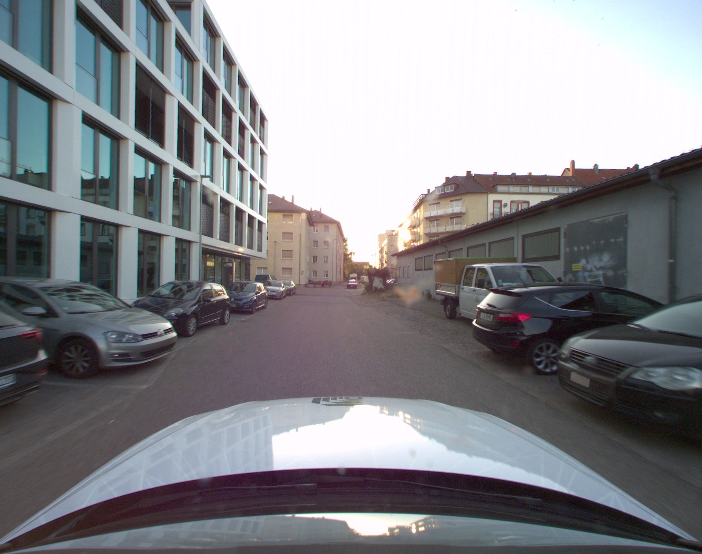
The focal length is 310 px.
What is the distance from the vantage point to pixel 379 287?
104 feet

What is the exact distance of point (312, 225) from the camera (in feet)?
200

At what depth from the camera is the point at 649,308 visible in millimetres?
4295

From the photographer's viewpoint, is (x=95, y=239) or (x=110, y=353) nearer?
(x=110, y=353)

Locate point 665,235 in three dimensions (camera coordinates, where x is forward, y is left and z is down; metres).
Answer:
(7.28, -6.83, -0.90)

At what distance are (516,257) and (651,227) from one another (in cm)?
343

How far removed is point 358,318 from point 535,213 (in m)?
7.29

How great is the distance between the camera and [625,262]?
26.7 ft

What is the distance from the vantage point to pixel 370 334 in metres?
8.81

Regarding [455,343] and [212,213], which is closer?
[455,343]

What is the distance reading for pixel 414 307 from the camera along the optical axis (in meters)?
15.8

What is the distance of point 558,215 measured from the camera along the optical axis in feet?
34.2

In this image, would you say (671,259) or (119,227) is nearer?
(671,259)

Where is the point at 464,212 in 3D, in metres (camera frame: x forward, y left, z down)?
(51.40, -17.95, -10.15)

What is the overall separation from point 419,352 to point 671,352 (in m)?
3.88

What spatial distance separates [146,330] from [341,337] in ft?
15.1

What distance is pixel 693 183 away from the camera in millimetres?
6793

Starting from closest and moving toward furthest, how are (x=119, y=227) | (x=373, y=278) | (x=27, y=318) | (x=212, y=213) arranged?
(x=27, y=318) → (x=119, y=227) → (x=212, y=213) → (x=373, y=278)

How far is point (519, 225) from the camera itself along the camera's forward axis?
487 inches

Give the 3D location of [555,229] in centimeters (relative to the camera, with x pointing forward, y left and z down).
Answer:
(1052, -653, -150)

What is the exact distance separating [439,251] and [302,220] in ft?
106

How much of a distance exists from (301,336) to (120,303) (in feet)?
13.8

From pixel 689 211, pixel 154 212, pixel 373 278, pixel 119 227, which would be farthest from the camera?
pixel 373 278
